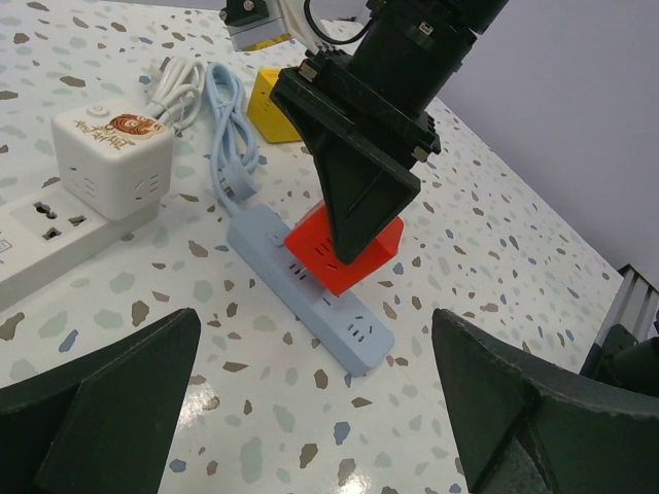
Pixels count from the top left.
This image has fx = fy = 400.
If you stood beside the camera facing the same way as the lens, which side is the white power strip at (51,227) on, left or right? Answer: left
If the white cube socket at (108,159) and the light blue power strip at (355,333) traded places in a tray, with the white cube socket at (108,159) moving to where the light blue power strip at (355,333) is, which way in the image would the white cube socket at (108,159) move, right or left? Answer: right
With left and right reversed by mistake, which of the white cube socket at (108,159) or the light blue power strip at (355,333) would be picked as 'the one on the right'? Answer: the white cube socket
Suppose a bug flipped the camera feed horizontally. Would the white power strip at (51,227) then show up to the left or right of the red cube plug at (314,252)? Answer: right
